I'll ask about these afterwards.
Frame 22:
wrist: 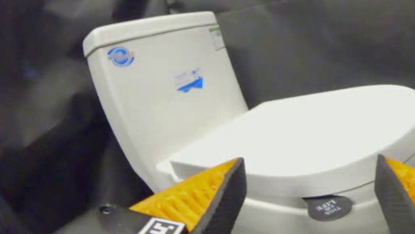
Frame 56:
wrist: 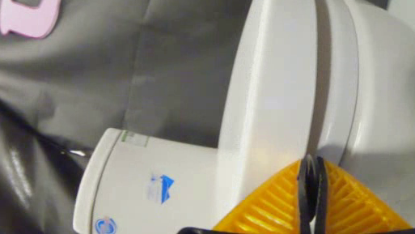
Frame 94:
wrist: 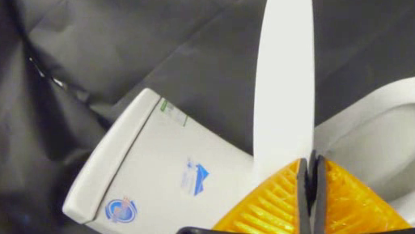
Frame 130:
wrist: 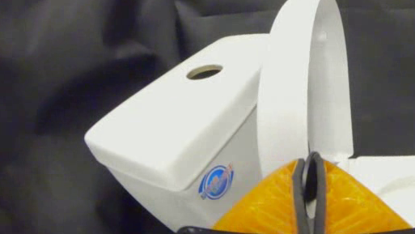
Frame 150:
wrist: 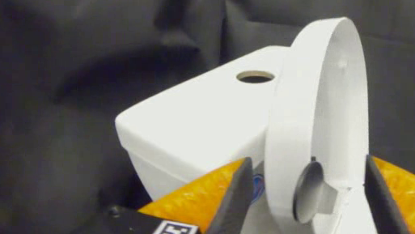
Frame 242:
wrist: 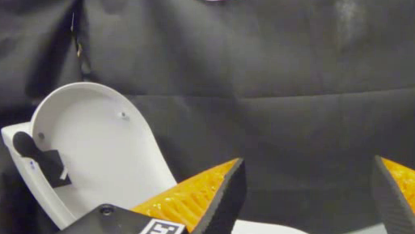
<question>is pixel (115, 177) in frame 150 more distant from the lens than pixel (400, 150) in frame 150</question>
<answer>No</answer>
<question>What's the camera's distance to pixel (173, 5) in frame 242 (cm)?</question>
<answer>Roughly 73.4 cm</answer>
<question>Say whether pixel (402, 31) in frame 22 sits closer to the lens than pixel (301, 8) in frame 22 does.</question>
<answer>Yes</answer>
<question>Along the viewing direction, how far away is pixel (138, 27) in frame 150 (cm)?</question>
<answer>Roughly 37.9 cm</answer>
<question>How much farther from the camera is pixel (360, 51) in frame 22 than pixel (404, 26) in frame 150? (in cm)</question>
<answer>19.8 cm</answer>
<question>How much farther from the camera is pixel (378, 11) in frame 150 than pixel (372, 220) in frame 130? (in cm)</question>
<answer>36.7 cm</answer>
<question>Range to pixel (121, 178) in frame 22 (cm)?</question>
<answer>Roughly 77.7 cm</answer>
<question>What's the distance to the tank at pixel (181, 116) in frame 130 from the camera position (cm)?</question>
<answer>Roughly 24.5 cm</answer>
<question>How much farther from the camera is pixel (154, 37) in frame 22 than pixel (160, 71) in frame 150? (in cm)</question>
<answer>9.6 cm</answer>
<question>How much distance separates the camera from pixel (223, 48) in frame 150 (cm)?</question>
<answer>Roughly 61.9 cm</answer>
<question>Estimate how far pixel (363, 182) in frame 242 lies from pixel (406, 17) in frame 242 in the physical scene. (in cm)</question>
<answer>Roughly 63.4 cm</answer>
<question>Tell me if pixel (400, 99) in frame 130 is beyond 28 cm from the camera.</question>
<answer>Yes</answer>
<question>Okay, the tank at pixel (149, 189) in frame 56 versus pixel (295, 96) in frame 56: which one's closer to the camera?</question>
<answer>Pixel (295, 96) in frame 56</answer>
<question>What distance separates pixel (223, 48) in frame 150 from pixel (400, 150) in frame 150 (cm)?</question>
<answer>Roughly 59.4 cm</answer>
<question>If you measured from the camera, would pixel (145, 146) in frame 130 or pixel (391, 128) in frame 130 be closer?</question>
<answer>Pixel (145, 146) in frame 130</answer>
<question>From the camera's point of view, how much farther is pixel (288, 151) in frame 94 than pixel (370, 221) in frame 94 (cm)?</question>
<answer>Roughly 6.0 cm</answer>
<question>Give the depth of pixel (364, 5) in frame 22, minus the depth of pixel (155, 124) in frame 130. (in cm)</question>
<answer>32.3 cm</answer>
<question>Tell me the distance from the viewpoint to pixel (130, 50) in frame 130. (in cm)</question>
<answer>Roughly 46.1 cm</answer>
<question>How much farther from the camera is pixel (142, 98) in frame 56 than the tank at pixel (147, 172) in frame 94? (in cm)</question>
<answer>37.1 cm</answer>
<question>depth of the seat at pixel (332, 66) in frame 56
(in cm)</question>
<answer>Roughly 13.6 cm</answer>
